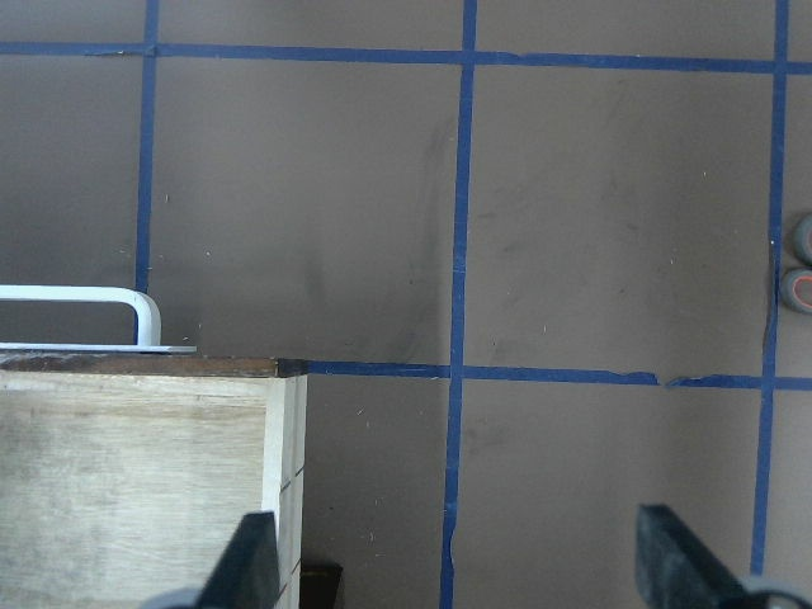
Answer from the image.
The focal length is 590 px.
how much distance between gripper fingers and the white plastic bar handle
Report lengths in metres. A rough figure will do.
0.22 meters.

